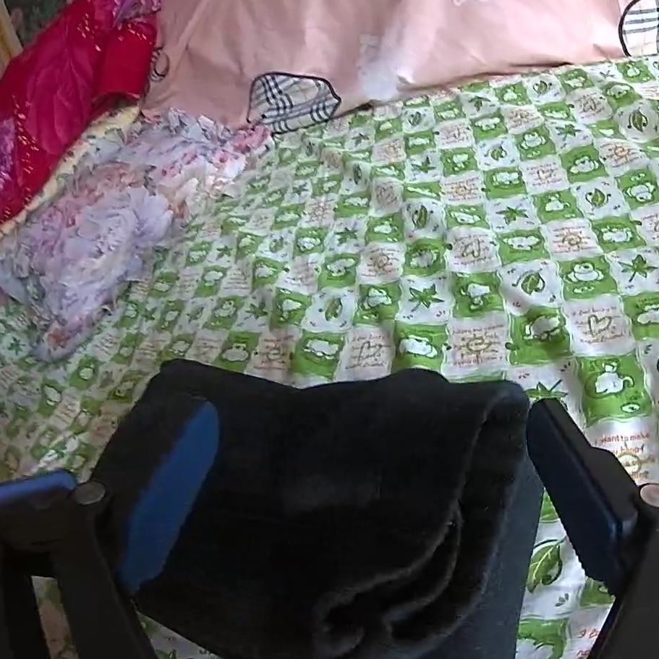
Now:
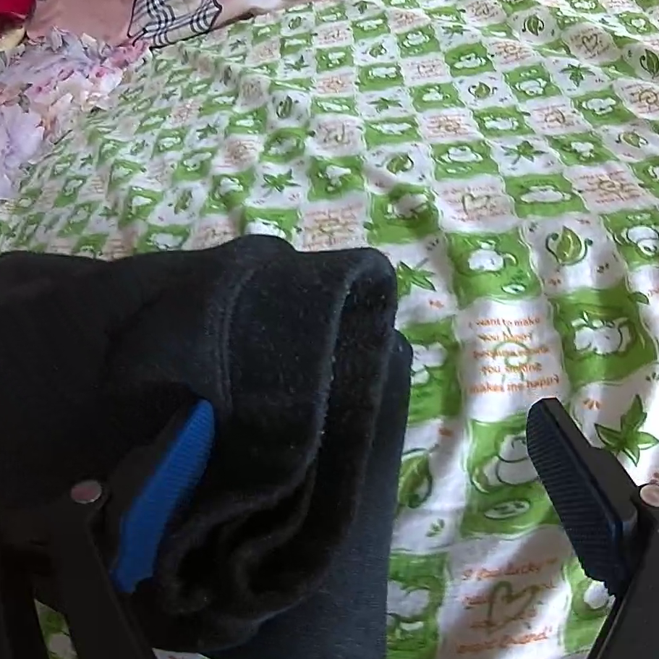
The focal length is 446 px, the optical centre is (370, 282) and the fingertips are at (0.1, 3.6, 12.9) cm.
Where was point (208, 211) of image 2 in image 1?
[360, 321]
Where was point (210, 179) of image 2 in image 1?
[358, 288]
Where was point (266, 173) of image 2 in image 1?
[412, 287]
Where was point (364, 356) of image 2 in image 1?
[500, 464]
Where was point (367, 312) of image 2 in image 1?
[503, 428]
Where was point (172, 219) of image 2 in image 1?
[325, 325]
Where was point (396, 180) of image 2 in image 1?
[530, 301]
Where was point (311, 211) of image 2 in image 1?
[458, 329]
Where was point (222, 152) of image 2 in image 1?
[365, 259]
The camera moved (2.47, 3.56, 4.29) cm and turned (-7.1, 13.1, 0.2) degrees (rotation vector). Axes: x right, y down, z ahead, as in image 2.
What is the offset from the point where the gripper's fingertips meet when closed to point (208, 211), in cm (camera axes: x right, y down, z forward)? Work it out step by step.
Same point in image 1: (360, 321)
Lens distortion: too large to triangulate
Estimated depth ≈ 27.9 cm
Right of the camera ≈ -10.7 cm
Down from the camera ≈ -4.7 cm
From the fingertips = (right, down, depth) − fingertips = (-10.7, -4.7, 27.9) − (0.1, 3.6, 12.9) = (-10.8, -8.3, 15.0) cm
Between the fingers? no
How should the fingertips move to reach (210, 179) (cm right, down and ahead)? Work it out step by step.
Same point in image 1: (358, 288)
Lens distortion: too large to triangulate
Estimated depth ≈ 30.4 cm
Right of the camera ≈ -11.6 cm
Down from the camera ≈ -7.5 cm
From the fingertips = (right, down, depth) − fingertips = (-11.6, -7.5, 30.4) − (0.1, 3.6, 12.9) = (-11.7, -11.1, 17.5) cm
Between the fingers? no
